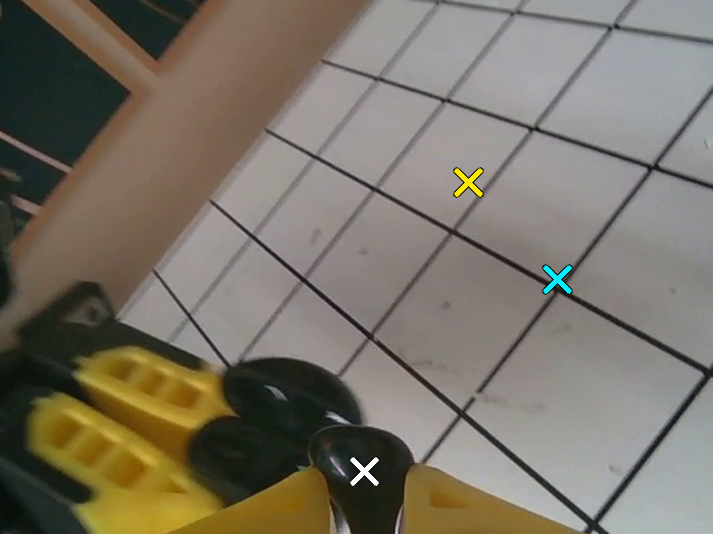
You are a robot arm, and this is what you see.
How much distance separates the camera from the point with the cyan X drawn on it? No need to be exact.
The camera sees the point with the cyan X drawn on it at a depth of 38 centimetres.

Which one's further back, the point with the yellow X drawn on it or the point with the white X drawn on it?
Of the two, the point with the yellow X drawn on it and the point with the white X drawn on it, the farther is the point with the yellow X drawn on it.

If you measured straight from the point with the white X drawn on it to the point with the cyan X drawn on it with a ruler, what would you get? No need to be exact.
The direct distance between the point with the white X drawn on it and the point with the cyan X drawn on it works out to 32 centimetres.

